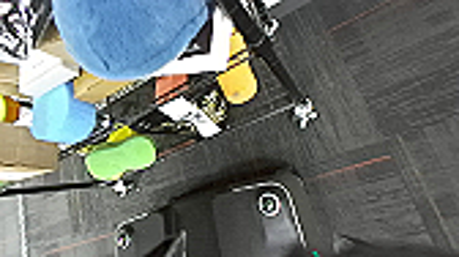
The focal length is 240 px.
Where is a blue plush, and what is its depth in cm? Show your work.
Pixel: (124, 36)
Edge pixels: (64, 39), (189, 39)
Span in the image = 189 - 64 = 125 px
True span ≈ 11.7 cm
Depth = focal length · true span / span in the image = 240 · 11.7 / 125 = 22.5 cm
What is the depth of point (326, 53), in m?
0.84
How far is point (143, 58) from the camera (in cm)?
23.2
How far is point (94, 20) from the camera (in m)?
0.21
